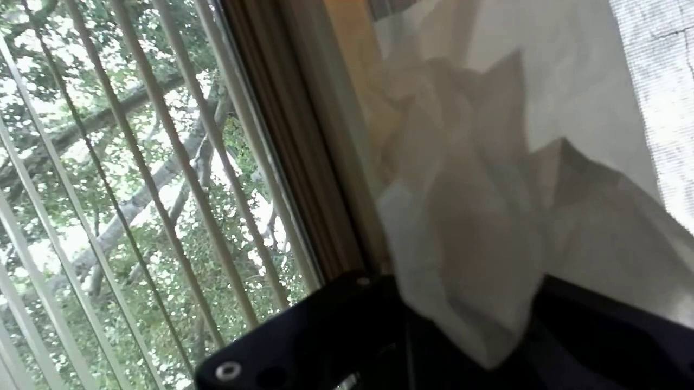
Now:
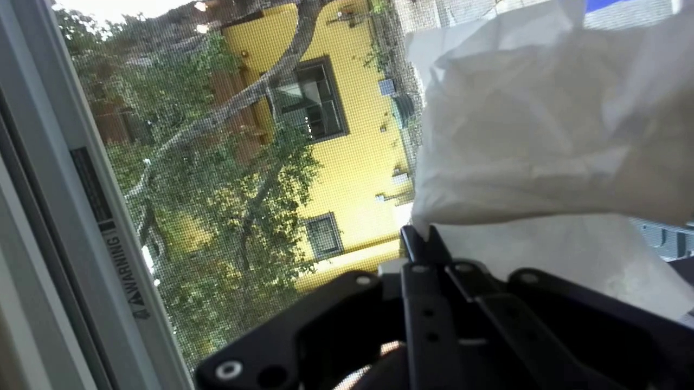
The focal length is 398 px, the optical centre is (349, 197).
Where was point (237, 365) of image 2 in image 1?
on the gripper
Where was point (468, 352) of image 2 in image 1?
on the gripper
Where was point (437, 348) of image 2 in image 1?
on the gripper
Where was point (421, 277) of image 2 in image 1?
on the gripper
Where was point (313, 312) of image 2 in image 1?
on the gripper
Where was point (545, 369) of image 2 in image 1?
on the gripper
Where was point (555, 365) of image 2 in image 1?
on the gripper
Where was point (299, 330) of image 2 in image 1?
on the gripper
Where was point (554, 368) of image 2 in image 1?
on the gripper
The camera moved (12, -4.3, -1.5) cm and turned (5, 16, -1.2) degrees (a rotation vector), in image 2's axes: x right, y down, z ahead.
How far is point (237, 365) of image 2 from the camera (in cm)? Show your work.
Match in image 1: it moves with the camera, so can't triangulate
Depth by eye ≈ 8.2 cm
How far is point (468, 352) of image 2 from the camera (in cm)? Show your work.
Match in image 1: it moves with the camera, so can't triangulate
Depth by eye ≈ 9.1 cm
